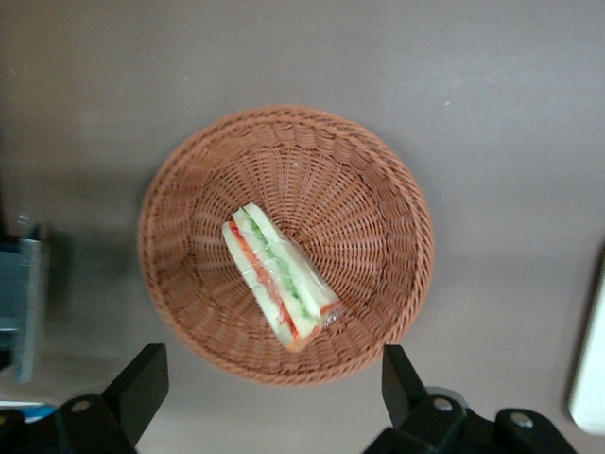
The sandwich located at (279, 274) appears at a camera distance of 328 millimeters.
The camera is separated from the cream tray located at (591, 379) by 440 millimeters.
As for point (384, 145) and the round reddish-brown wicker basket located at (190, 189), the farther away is the round reddish-brown wicker basket located at (190, 189).
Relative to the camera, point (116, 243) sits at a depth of 424 millimeters.
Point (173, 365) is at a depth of 466 millimeters.
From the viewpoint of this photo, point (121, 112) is 383 millimeters away.
